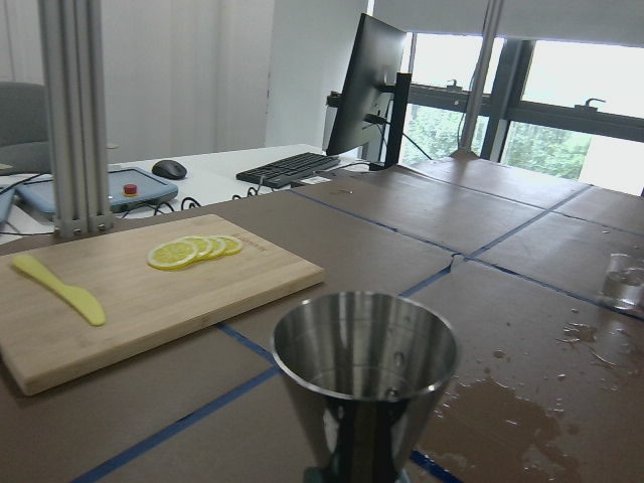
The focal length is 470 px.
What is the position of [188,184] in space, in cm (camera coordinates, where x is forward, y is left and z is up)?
(125.3, 35.8, 15.9)

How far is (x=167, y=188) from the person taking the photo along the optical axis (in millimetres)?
1109

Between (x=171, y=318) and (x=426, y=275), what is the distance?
34.4 centimetres

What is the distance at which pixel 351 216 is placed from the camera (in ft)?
2.72

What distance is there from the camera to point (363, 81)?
1.14 m

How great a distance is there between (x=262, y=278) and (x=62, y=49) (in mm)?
348

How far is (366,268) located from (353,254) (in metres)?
0.05

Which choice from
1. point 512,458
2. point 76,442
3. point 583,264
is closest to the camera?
point 76,442

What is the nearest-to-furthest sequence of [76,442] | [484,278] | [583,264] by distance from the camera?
[76,442]
[484,278]
[583,264]

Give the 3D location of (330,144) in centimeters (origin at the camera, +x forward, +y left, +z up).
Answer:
(110.5, -1.9, 23.6)

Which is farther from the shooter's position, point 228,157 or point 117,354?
point 228,157

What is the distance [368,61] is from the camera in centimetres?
111.8

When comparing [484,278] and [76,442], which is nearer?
[76,442]

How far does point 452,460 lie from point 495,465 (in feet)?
0.10

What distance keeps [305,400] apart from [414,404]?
0.126ft

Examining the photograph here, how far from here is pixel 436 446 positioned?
1.158 feet

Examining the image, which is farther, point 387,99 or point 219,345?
point 387,99

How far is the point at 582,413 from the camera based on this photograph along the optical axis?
15.93 inches

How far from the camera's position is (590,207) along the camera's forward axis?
105.8 cm

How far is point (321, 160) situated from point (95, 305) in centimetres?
123.1

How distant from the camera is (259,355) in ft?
1.42

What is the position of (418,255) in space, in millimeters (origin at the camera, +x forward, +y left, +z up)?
(698, -142, -16)

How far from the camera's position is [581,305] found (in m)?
0.60
